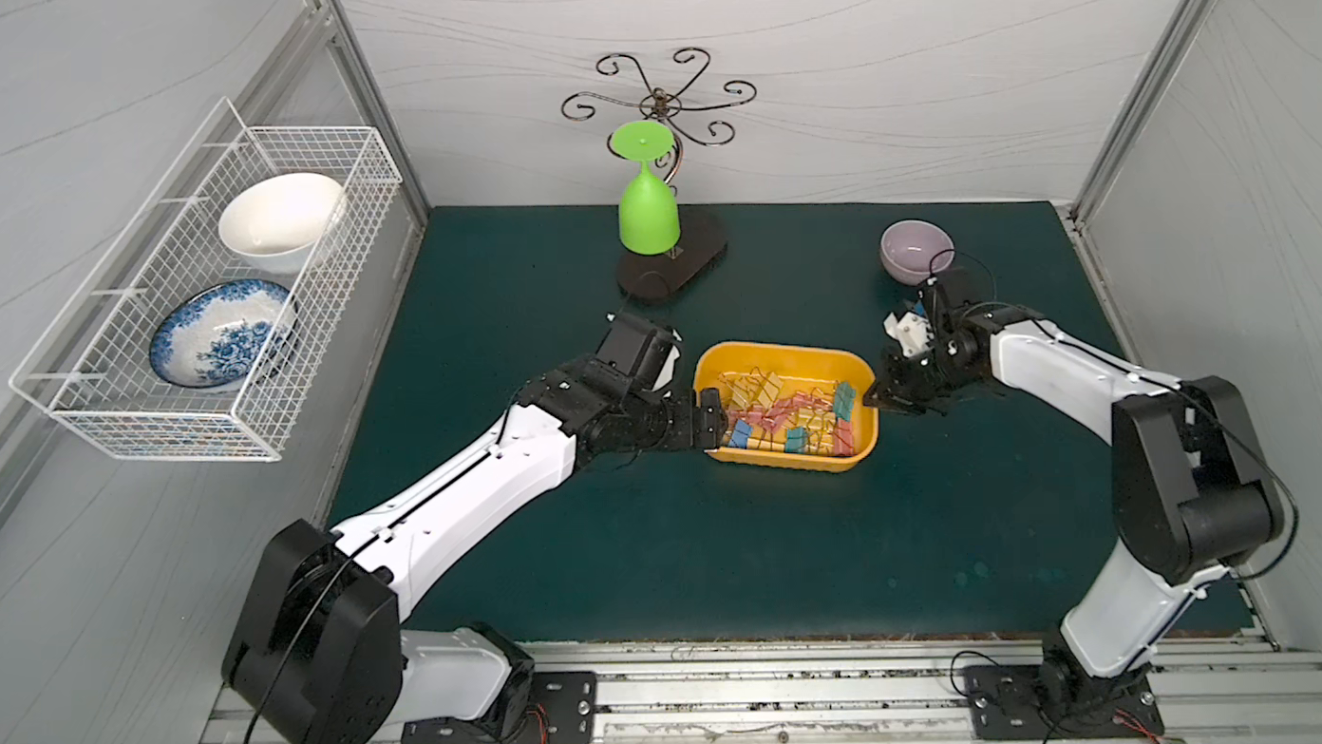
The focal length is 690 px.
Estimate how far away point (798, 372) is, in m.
1.004
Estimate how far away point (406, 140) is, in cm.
113.7
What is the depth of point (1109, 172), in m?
1.185
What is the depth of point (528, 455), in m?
0.537
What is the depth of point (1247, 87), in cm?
90.3
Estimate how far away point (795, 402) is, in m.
0.969
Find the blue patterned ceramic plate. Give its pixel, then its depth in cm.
(234, 332), 66.6 cm
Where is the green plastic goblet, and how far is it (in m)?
(650, 207), 0.914 m
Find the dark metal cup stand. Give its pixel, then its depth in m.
(704, 241), 1.183 m
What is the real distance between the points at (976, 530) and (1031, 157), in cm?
64.2
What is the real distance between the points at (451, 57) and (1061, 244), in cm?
104.3
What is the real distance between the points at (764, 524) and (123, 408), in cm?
68.4
